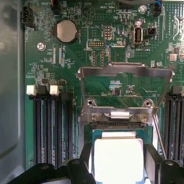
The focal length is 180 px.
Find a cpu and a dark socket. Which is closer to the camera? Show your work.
Cpu: pixel (119, 163), depth ~ 13.7 cm
Dark socket: pixel (119, 126), depth ~ 16.5 cm
Comparison: 13.7 < 16.5
Answer: cpu
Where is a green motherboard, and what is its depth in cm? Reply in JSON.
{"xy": [73, 59], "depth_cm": 17.0}
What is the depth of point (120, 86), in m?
0.171
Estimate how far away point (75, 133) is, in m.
0.173
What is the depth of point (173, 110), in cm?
16.8
